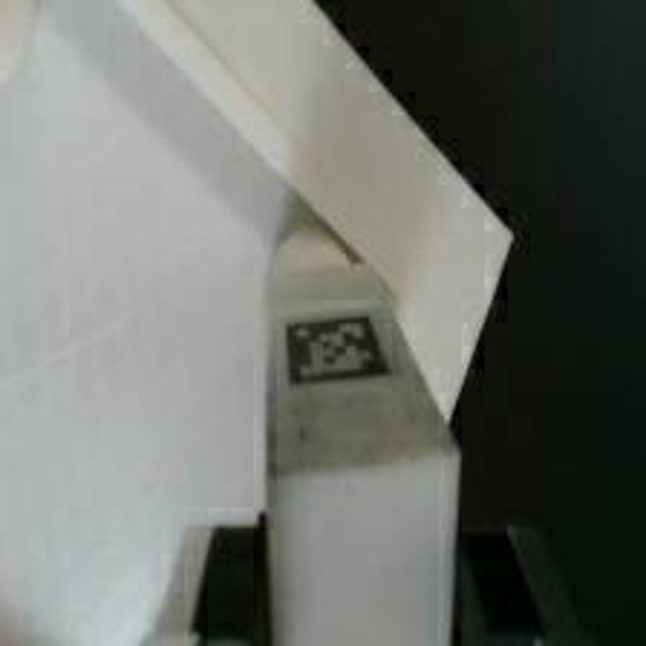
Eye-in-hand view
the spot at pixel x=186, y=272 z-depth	0.155 m
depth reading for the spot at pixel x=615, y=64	0.168 m
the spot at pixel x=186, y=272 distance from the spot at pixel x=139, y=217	0.017 m
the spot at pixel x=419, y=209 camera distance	0.138 m
